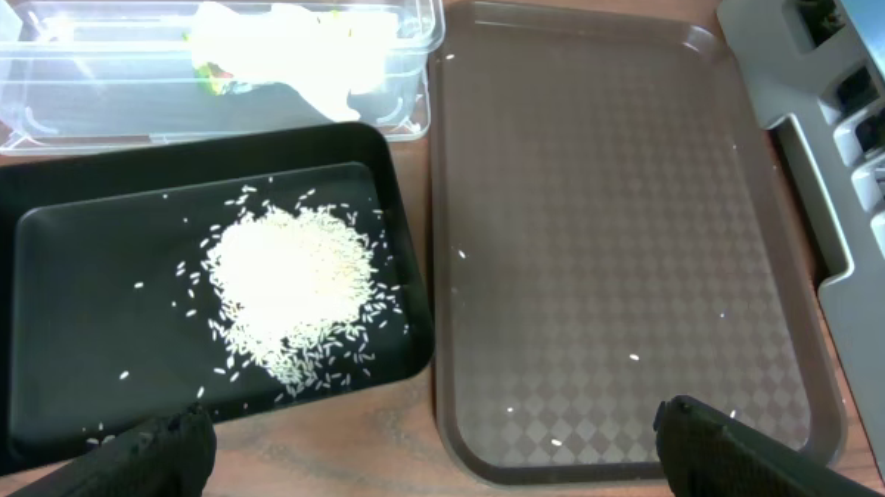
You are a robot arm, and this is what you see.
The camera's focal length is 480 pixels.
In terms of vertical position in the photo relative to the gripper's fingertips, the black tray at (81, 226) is further up.
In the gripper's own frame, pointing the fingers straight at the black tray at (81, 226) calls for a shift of 24.4 cm left and 5.5 cm down.
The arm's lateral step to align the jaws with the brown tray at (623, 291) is 14.9 cm right.
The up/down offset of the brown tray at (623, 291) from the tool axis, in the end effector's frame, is 11.5 cm down.
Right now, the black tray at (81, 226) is 34.3 cm from the gripper tips.
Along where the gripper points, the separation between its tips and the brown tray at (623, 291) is 24.9 cm.
